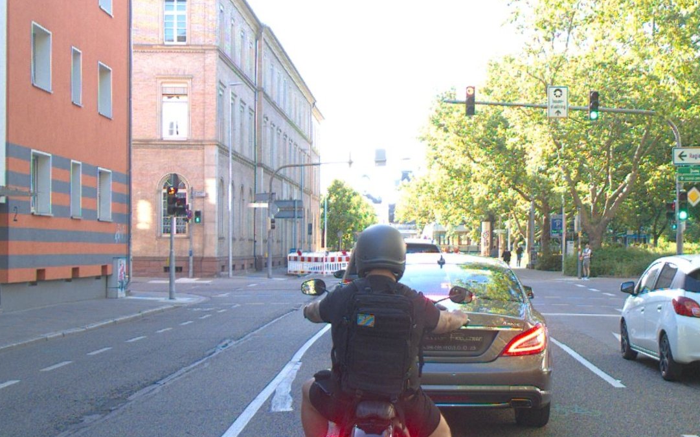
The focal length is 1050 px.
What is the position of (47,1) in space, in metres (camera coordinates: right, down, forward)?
(-6.96, -4.77, 24.93)

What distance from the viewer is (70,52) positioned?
26516 mm

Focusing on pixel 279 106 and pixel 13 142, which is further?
pixel 279 106

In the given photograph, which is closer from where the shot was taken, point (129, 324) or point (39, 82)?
point (129, 324)

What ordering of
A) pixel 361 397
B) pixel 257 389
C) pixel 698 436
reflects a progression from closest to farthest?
pixel 361 397 < pixel 698 436 < pixel 257 389

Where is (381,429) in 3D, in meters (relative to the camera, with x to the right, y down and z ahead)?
(0.14, 0.91, 4.72)

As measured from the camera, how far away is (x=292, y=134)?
253 feet

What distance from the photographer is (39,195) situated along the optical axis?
82.6 ft

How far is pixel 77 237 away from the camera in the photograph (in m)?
27.0

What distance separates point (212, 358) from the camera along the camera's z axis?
14.8 m

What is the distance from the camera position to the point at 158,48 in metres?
49.1

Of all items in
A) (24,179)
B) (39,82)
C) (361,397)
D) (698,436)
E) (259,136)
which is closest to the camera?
(361,397)

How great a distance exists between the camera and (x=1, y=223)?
74.2ft

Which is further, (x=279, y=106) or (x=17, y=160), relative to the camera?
(x=279, y=106)

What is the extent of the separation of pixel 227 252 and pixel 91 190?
78.0ft

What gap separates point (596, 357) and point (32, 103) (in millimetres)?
14761

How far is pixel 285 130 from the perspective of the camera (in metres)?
73.0

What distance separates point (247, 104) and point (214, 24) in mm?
8971

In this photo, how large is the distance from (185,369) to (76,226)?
566 inches

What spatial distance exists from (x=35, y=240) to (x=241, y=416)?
51.7 feet

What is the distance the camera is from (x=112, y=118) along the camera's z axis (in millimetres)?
30187

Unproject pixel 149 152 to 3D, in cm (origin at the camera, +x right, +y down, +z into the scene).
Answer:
(-918, -289, 4913)

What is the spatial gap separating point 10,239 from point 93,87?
22.6 feet
